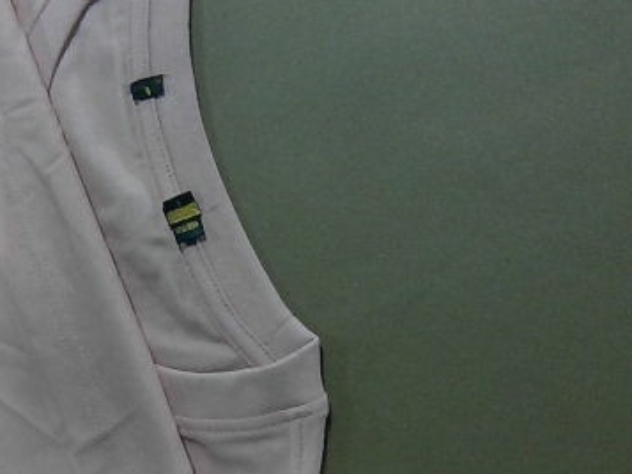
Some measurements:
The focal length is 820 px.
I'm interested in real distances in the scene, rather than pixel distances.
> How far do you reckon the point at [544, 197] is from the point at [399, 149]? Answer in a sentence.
That's roughly 0.047 meters.
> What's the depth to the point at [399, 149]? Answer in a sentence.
The point at [399, 149] sits about 0.271 meters away.
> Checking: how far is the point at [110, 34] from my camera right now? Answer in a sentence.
The depth is 0.302 meters.
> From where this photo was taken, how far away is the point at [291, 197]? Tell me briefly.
0.279 meters from the camera.
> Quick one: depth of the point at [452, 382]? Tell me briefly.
Close to 0.260 meters.
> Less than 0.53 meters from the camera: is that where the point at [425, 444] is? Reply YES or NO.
YES
